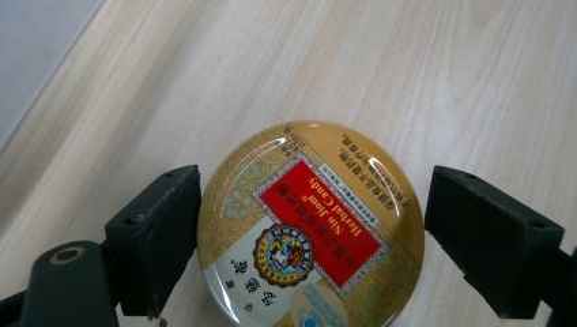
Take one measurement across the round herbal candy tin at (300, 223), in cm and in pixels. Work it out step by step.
Actual size ~ 6.8 cm
Endpoints: (200, 221), (423, 226)
Size in the image = sqrt((423 - 200)**2 + (226 - 221)**2) = 223 px
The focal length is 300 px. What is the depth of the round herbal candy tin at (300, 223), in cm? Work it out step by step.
Distance from the camera = focal length * actual size / size in the image = 300 * 6.8 / 223 = 9.1 cm
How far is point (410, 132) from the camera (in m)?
0.12
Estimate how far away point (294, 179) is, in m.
0.09
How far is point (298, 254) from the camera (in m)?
0.09
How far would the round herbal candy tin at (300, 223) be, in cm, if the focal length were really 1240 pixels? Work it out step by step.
Distance from the camera = focal length * actual size / size in the image = 1240 * 6.8 / 223 = 37.8 cm
